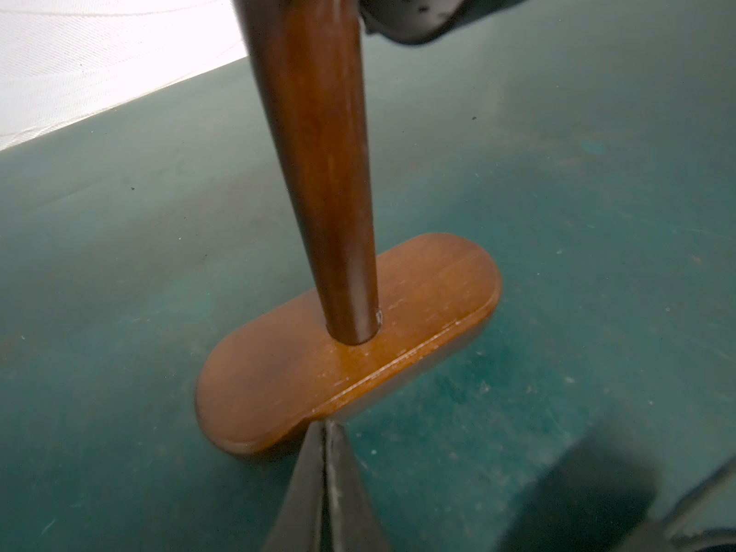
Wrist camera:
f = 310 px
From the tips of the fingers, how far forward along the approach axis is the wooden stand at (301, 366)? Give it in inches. 0.8
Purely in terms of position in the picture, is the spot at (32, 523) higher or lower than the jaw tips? lower
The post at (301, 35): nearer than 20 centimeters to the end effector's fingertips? yes
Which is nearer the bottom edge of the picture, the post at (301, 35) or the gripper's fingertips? the gripper's fingertips
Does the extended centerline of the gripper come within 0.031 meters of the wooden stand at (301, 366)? yes
